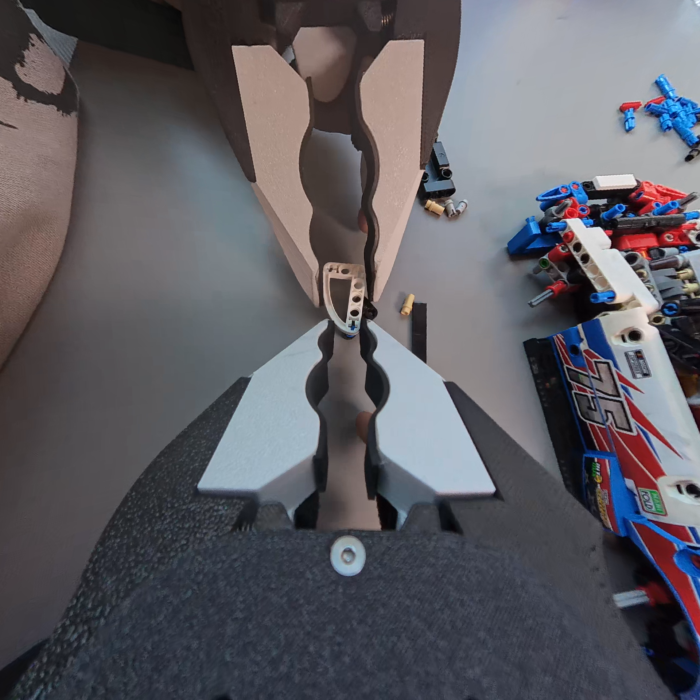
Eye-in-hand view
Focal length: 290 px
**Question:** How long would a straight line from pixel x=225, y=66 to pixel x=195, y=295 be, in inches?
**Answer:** 4.1in

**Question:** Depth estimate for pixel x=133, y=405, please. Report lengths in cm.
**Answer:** 15.1cm

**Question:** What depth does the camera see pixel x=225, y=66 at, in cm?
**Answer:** 10.2cm

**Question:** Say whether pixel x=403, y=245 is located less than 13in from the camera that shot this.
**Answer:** yes

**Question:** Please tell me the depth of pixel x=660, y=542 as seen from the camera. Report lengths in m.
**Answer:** 0.117m

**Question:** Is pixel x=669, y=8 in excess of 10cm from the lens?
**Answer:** yes

